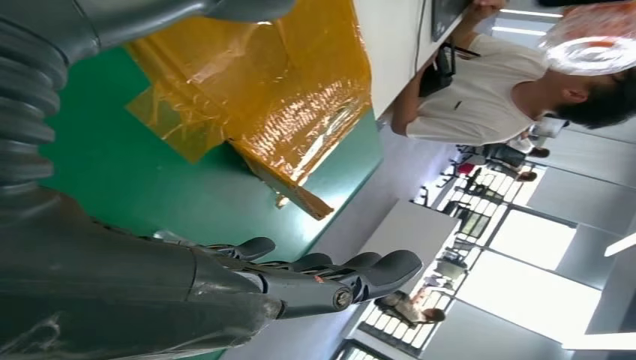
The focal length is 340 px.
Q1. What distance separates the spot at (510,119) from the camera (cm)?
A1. 83.3 centimetres

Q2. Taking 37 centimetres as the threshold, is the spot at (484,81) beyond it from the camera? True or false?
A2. True

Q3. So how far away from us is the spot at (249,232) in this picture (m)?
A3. 0.507 metres

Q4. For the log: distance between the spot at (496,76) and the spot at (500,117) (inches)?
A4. 4.2 inches

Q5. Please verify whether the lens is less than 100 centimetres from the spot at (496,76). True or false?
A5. True

